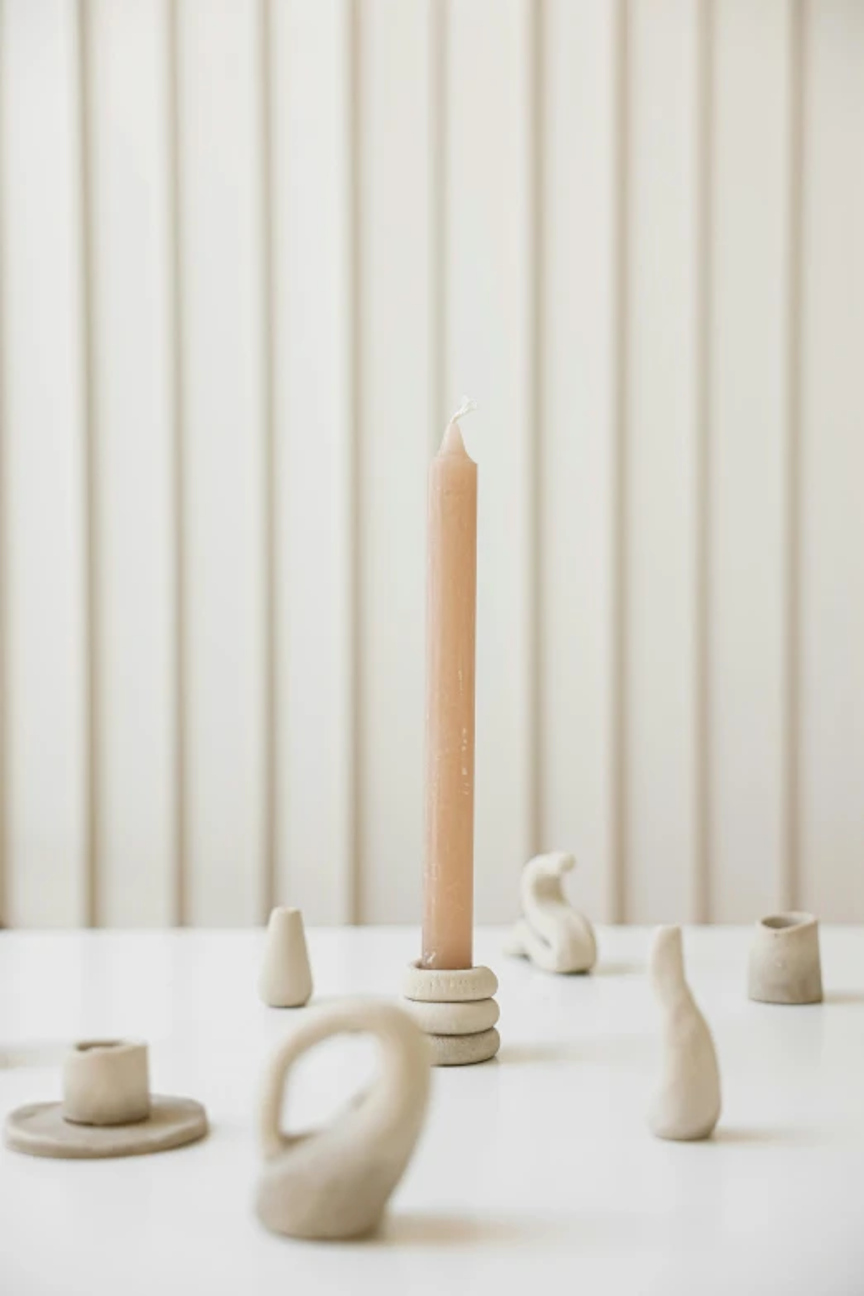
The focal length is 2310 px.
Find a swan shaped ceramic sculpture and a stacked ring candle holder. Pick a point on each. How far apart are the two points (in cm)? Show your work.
Swan shaped ceramic sculpture: at (356, 1136), depth ≈ 79.8 cm
Stacked ring candle holder: at (454, 1012), depth ≈ 102.2 cm
Difference in the image plane ≈ 3.7 cm
Depth difference = 102.2 - 79.8 = 22.4 cm
Straight-line distance = √(difference in the image plane² + depth difference²) = √(3.7² + 22.4²) = 22.7 cm
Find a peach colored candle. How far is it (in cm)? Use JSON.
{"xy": [451, 705], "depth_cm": 102.0}
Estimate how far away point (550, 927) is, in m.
1.28
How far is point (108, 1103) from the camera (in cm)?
91.4
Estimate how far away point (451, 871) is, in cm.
101.6
